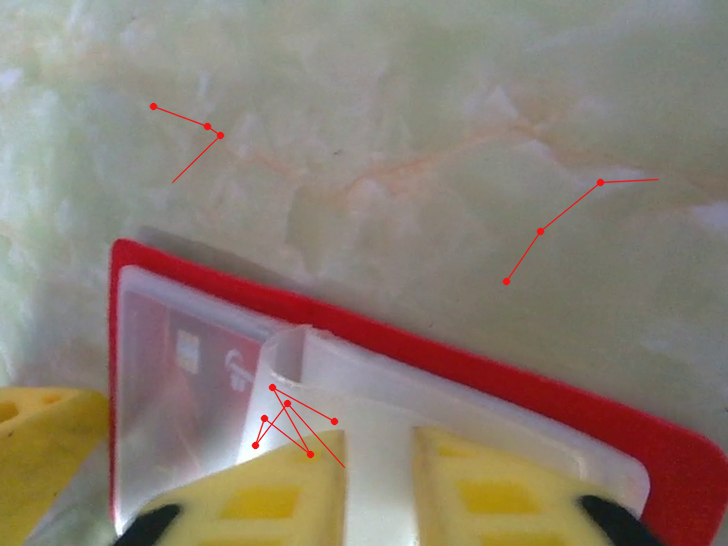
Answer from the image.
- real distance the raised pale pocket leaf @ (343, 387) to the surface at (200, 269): 5 cm
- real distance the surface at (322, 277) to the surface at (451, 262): 3 cm
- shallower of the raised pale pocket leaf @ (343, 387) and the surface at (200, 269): The raised pale pocket leaf @ (343, 387)
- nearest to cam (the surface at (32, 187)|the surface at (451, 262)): The surface at (451, 262)
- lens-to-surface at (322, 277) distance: 11 cm
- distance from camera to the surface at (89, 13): 15 cm
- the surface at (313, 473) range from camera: 7 cm
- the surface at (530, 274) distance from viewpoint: 9 cm
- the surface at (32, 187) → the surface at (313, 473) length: 17 cm
